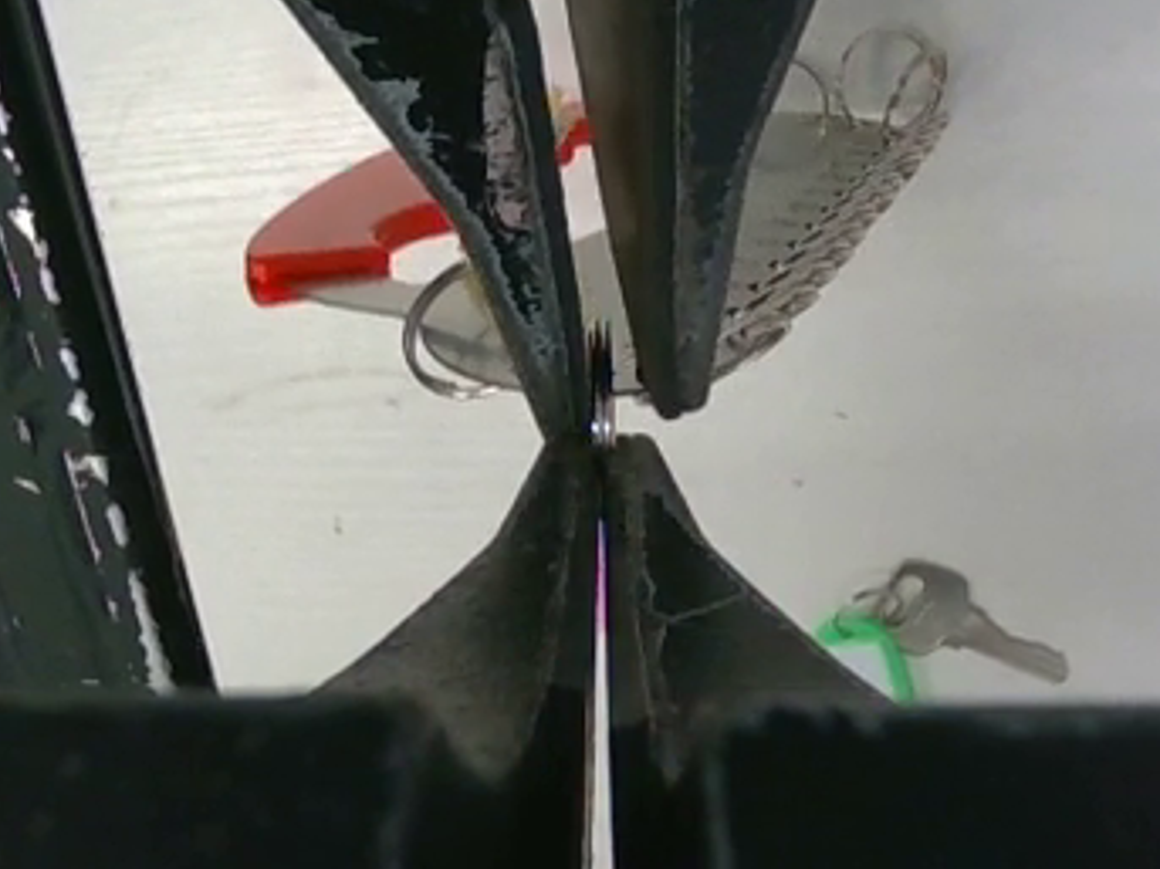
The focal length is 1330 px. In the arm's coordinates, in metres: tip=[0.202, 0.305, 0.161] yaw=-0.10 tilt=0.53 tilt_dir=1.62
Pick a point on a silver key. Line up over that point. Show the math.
Silver key: pixel (928, 610)
Going straight down, the gripper lands at: (671, 147)
Offset right in the picture ≈ 0.065 m
Offset up in the picture ≈ -0.116 m
Picture right, in the arm's axes = (cos(yaw), sin(yaw)) = (cos(-0.10), sin(-0.10)) = (0.995, -0.100)
Picture up, in the arm's axes = (-sin(yaw), cos(yaw)) = (0.100, 0.995)
Move = offset right × picture right + offset up × picture up = 0.065 × (0.995, -0.100) + (-0.116) × (0.100, 0.995) = (0.053, -0.122) m
Goal = tip + move = (0.202, 0.305) + (0.053, -0.122) = (0.255, 0.183) m
Distance to move = √(0.053² + (-0.122)²) = 0.133 m
Already lined up (within 0.02 m)? 0.133 ≥ 0.02, so no
